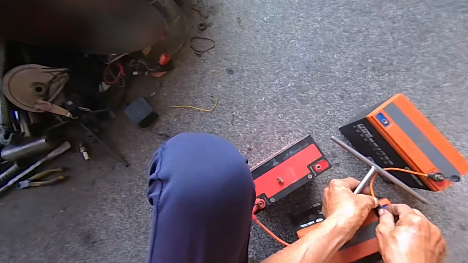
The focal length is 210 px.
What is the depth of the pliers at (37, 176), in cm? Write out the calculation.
Edges: (18, 183), (64, 170)
True size across the view: about 14.5 cm
Size in pixels = sqrt((64 - 18)^2 + (183 - 170)^2) = 48 px
Distance from the camera = focal length * true size / size in pixels = 210 * 14.5 / 48 = 63.4 cm
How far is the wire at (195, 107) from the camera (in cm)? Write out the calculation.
Edges: (172, 107), (214, 97)
True size across the view: about 12.7 cm
Size in pixels = sqrt((214 - 172)^2 + (107 - 97)^2) = 43 px
Distance from the camera = focal length * true size / size in pixels = 210 * 12.7 / 43 = 62.0 cm
